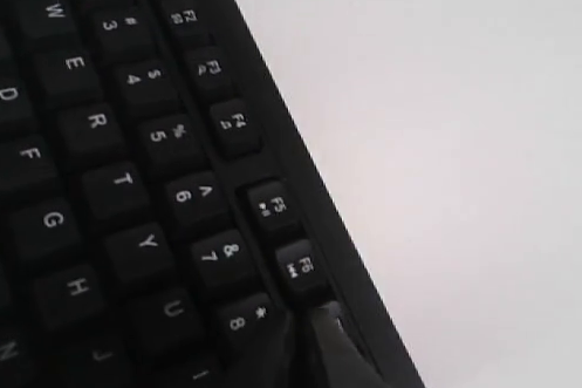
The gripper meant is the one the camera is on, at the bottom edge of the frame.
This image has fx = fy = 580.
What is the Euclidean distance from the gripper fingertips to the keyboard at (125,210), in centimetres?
6.6
